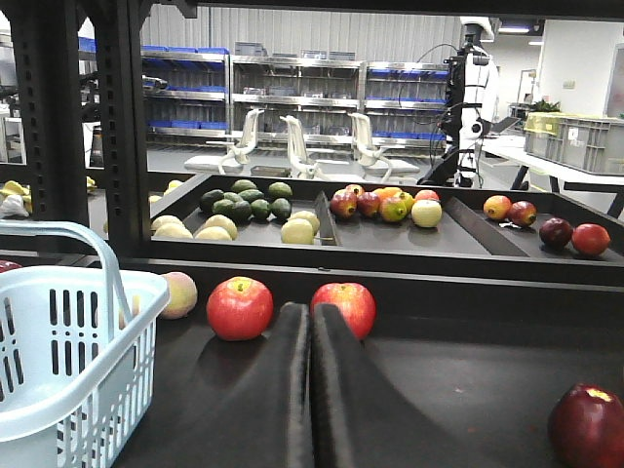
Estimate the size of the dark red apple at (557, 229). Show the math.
Actual span ≈ 7.4 cm
Edge pixels: (546, 244), (565, 220)
Span in the image = √((565 - 546)² + (244 - 220)²) = 31 px
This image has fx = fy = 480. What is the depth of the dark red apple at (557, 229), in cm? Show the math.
Depth = focal length · actual span / span in the image = 480 · 7.4 / 31 = 114.6 cm
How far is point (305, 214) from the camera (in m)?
1.141
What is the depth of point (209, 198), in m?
1.356
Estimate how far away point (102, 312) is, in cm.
56.9
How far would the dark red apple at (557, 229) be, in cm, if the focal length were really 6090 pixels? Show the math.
Depth = focal length · actual span / span in the image = 6090 · 7.4 / 31 = 1453.7 cm
